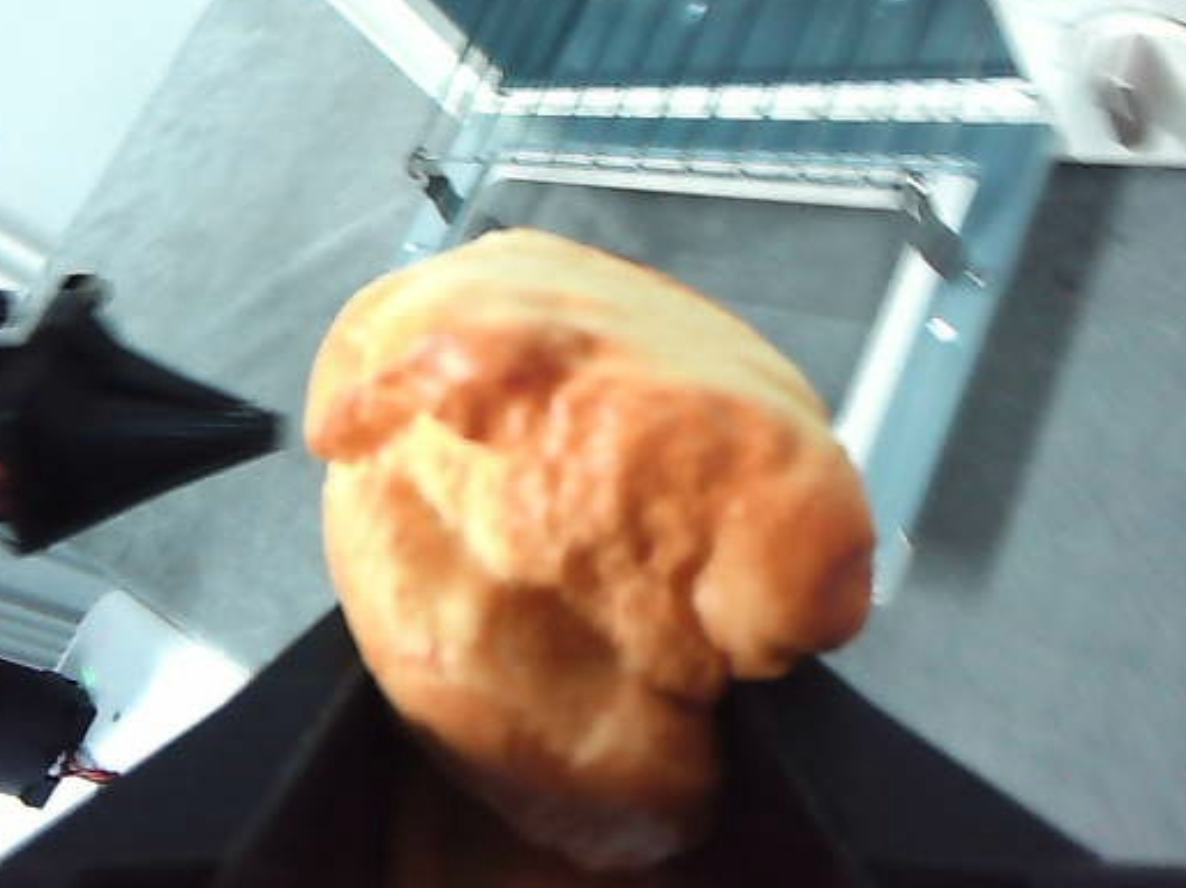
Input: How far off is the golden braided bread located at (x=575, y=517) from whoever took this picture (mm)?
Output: About 78 millimeters from the camera.
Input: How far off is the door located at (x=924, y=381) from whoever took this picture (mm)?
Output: About 321 millimeters from the camera.
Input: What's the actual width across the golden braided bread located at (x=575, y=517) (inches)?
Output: 1.9 inches, roughly.
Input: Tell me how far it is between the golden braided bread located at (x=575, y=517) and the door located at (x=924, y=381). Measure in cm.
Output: About 26.9 centimeters, straight-line.
